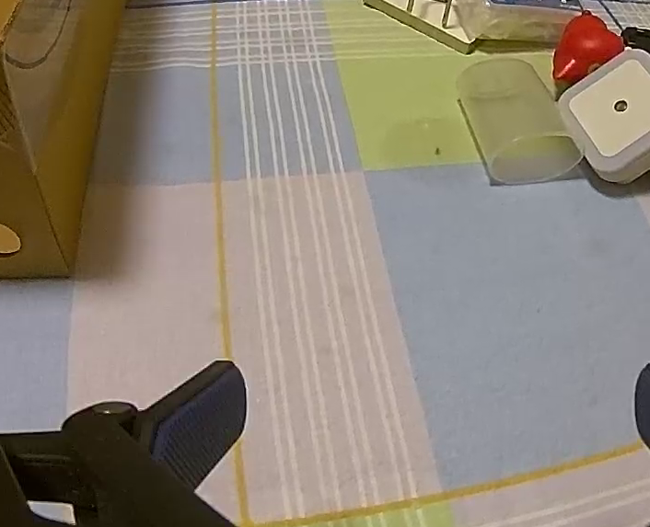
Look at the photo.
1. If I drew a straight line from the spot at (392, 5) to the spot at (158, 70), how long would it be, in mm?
163 millimetres
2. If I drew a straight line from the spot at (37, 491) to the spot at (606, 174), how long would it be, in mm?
318 millimetres
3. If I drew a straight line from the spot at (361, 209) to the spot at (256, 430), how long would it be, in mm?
126 millimetres
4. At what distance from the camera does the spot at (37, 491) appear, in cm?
It's 9 centimetres away.
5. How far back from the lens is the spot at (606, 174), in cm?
34 centimetres, roughly.
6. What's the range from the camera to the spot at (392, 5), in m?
Estimated at 0.44 metres.
